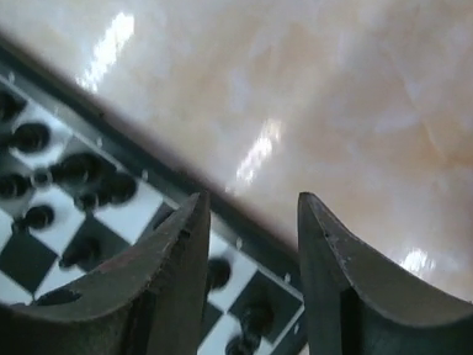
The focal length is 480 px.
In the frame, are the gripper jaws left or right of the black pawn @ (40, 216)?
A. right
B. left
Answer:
A
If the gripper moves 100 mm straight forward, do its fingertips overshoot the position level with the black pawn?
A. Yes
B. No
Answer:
A
